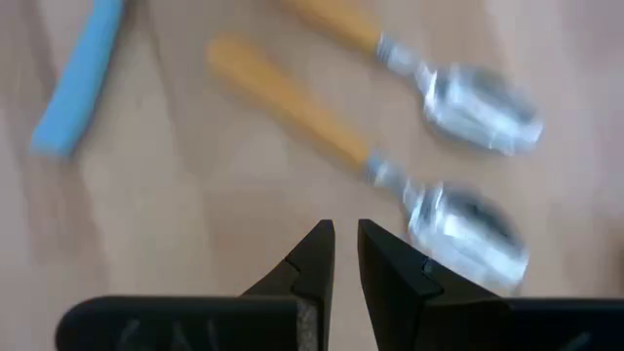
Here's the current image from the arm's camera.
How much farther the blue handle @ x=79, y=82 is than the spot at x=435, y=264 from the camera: 6.6 cm.
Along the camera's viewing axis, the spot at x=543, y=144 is 18.2 cm out.
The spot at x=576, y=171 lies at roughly 18.4 cm from the camera.
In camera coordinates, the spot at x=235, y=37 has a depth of 15.8 cm.
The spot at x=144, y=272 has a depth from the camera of 14.5 cm.
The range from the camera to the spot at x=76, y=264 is 14.1 cm.
